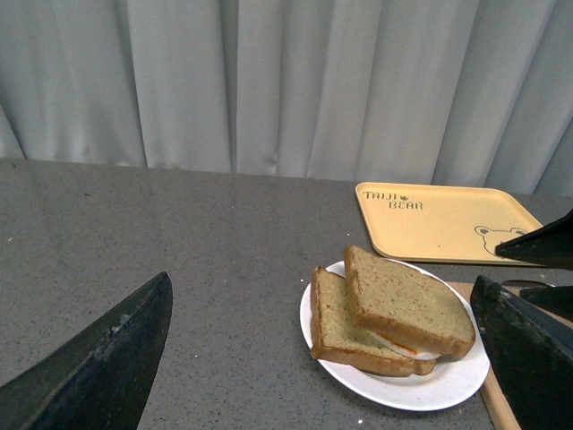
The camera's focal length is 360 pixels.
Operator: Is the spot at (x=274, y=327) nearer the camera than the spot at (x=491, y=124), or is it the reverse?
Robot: The spot at (x=274, y=327)
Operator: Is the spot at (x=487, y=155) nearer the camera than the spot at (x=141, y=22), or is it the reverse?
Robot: The spot at (x=141, y=22)
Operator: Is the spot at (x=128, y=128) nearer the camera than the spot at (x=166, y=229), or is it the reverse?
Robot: The spot at (x=166, y=229)
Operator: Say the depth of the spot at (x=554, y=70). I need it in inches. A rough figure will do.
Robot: ~24 in
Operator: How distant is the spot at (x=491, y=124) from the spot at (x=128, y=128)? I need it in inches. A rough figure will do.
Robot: ~27 in
